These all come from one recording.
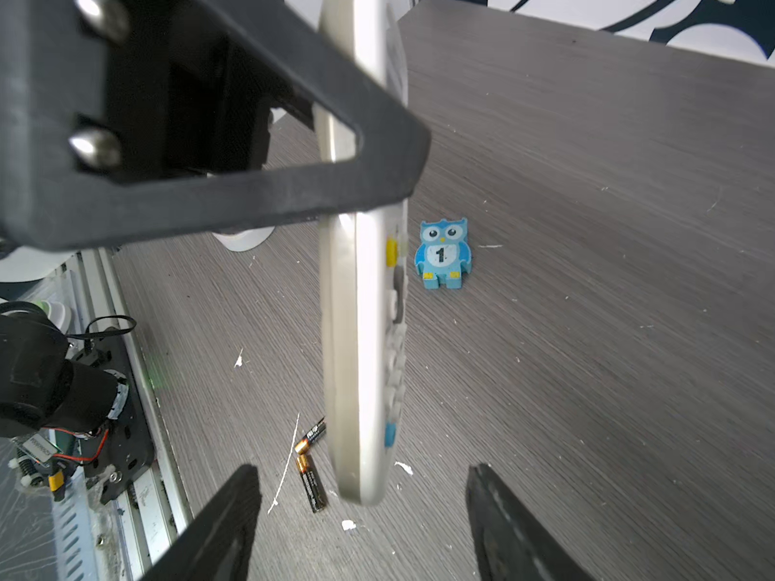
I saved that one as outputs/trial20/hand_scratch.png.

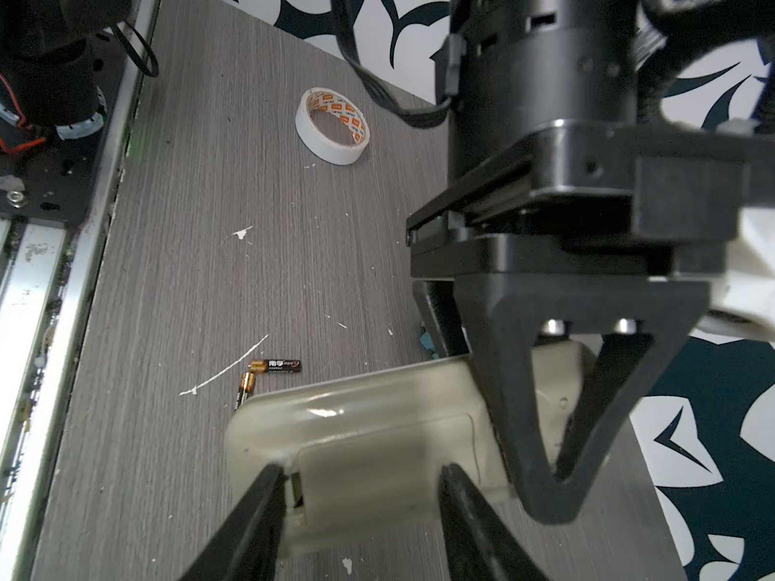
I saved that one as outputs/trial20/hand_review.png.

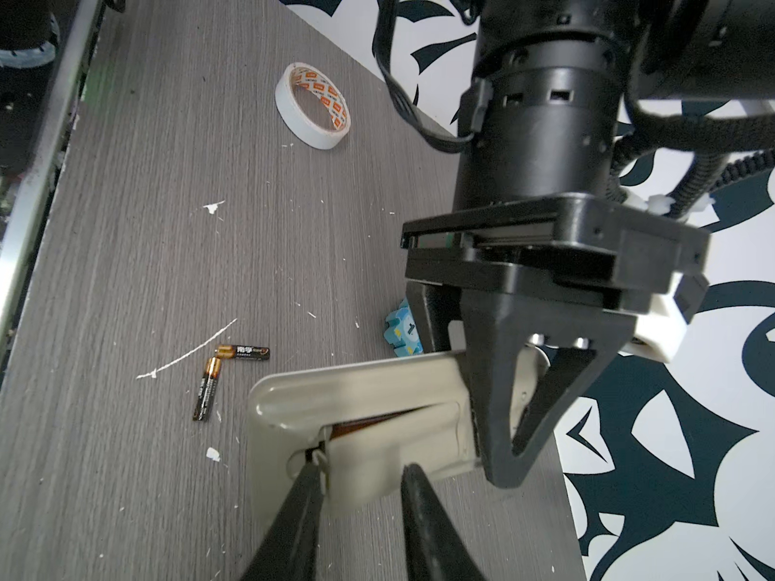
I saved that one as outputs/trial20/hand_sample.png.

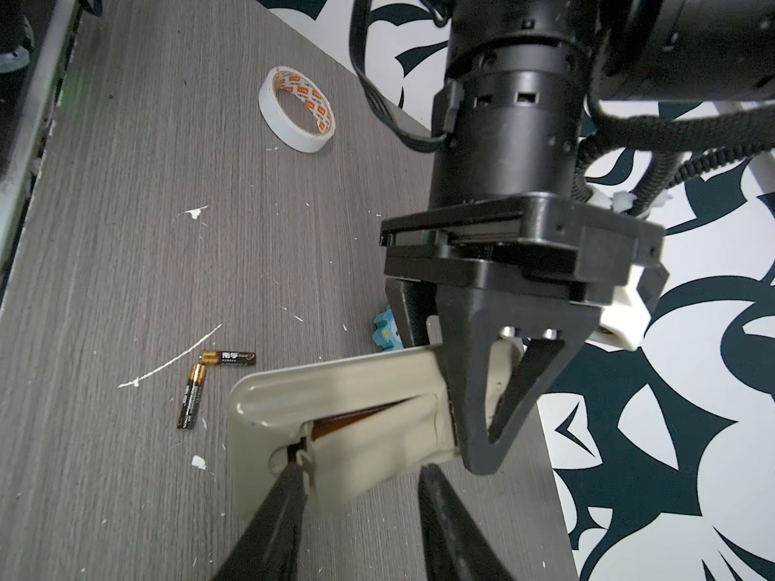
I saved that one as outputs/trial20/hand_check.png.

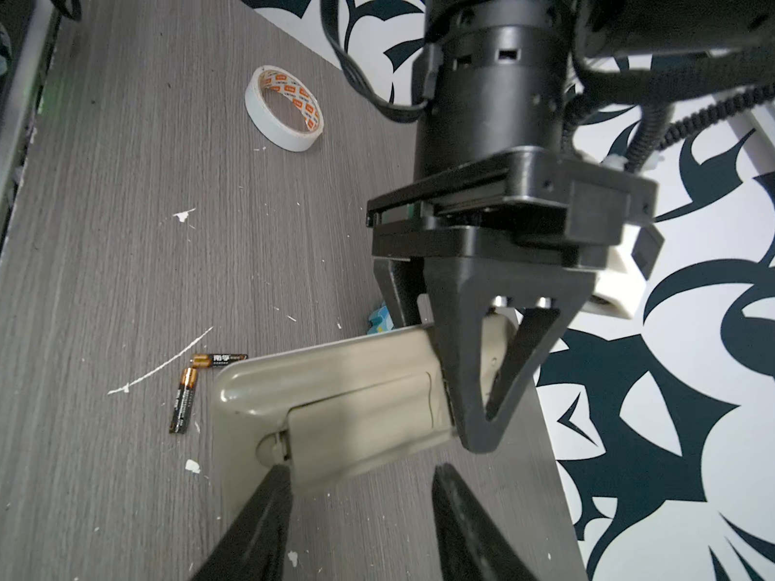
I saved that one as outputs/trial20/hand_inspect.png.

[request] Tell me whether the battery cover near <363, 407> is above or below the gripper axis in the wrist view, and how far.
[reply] 0.002 m up
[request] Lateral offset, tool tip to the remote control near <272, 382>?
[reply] 0.029 m left
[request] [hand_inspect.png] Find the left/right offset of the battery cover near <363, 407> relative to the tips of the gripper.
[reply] 0.001 m right
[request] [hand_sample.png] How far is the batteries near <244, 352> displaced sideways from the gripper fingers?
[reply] 0.096 m left
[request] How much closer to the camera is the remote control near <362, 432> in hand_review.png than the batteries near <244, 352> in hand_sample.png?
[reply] 0.168 m
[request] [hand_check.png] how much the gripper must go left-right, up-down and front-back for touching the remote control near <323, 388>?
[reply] 0.013 m left, 0.007 m up and 0.029 m forward
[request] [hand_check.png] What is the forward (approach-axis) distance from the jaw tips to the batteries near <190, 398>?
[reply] around 0.121 m
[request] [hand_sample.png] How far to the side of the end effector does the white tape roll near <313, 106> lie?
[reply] 0.060 m left
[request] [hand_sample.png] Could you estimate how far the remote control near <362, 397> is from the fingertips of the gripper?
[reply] around 0.027 m
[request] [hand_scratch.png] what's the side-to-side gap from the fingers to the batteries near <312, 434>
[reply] 0.044 m left
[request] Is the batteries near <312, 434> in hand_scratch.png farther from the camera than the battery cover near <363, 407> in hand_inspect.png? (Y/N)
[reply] Y
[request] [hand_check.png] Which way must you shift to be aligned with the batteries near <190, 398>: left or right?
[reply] left
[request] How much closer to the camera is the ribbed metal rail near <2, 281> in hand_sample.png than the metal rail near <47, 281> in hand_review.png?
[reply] 0.035 m
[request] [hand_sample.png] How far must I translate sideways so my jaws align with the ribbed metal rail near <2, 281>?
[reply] 0.215 m left
